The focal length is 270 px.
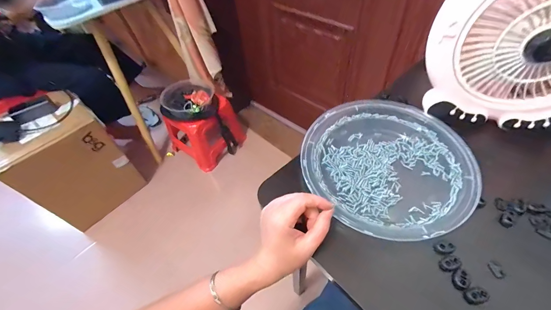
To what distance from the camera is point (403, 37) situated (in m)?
0.617

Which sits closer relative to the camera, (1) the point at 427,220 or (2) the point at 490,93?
(1) the point at 427,220

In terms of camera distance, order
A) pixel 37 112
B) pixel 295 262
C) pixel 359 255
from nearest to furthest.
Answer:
pixel 295 262
pixel 359 255
pixel 37 112

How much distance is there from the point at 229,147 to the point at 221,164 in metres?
0.306

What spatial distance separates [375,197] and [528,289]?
0.207m

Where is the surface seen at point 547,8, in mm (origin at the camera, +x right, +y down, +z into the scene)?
(328, -178, 323)

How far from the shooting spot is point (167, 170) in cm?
151.6

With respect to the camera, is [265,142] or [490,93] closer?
[490,93]

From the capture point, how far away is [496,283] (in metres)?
0.350

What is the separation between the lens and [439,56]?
0.394m

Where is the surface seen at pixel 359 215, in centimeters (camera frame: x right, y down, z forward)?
(10.9, 7.9, 34.8)

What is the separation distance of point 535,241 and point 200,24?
138.6 centimetres

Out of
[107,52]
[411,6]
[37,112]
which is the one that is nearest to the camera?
[411,6]

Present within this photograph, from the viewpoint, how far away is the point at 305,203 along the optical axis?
296mm

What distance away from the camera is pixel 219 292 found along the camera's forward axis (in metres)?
0.328

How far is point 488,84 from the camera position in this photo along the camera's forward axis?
39.8cm

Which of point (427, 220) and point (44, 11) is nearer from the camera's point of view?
point (427, 220)

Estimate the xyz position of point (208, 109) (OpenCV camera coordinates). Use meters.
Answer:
(-0.316, -0.213, 1.258)

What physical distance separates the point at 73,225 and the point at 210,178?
142.8 centimetres

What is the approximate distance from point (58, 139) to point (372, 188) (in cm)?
122.0

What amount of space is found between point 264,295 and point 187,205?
3.486 feet

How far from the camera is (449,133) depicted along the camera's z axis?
0.418 meters

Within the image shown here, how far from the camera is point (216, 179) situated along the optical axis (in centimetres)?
169.6
